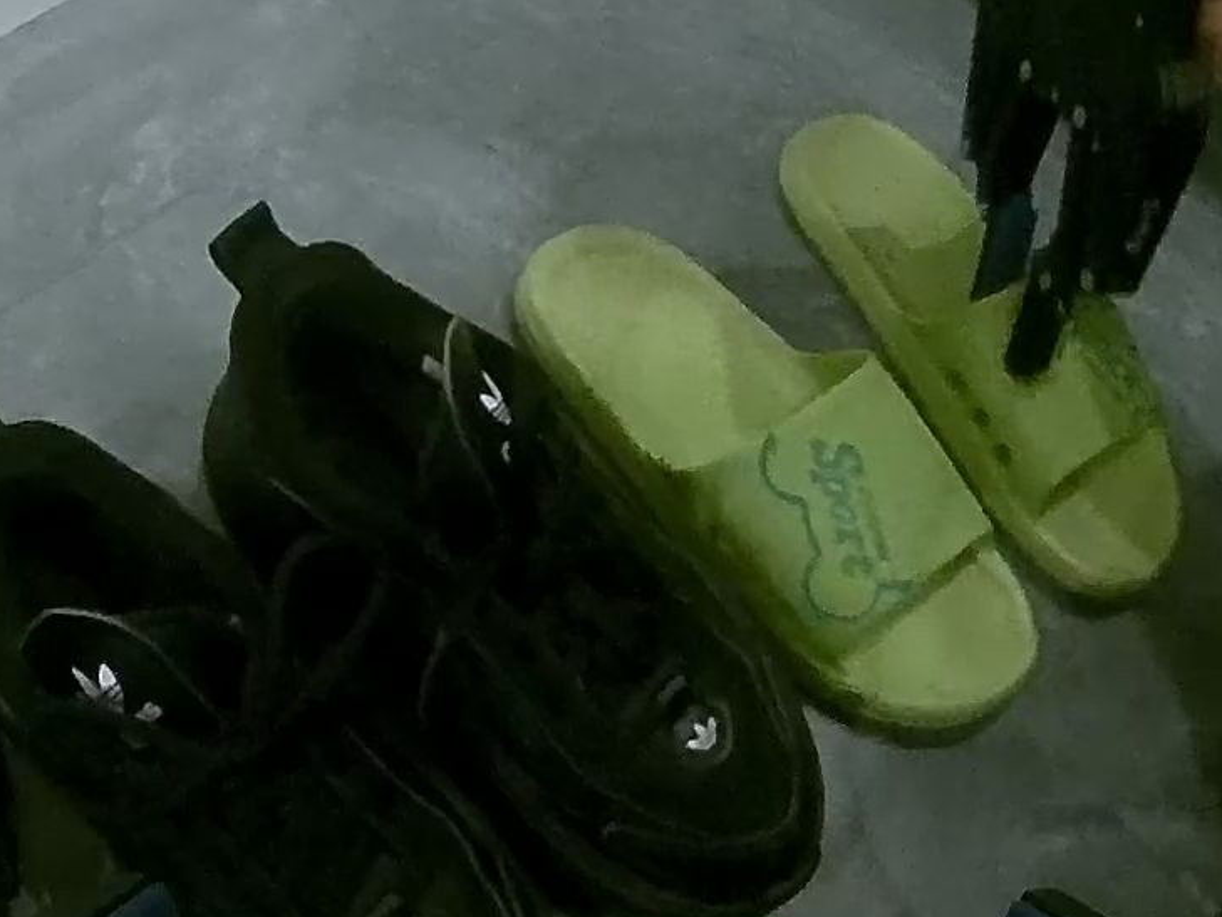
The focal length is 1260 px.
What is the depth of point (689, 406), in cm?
41.8
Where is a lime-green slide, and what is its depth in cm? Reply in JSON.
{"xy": [778, 461], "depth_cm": 39.6}
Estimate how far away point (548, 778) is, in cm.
34.3
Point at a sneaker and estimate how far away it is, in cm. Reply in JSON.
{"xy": [619, 711], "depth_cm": 35.0}
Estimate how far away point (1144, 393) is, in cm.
45.3
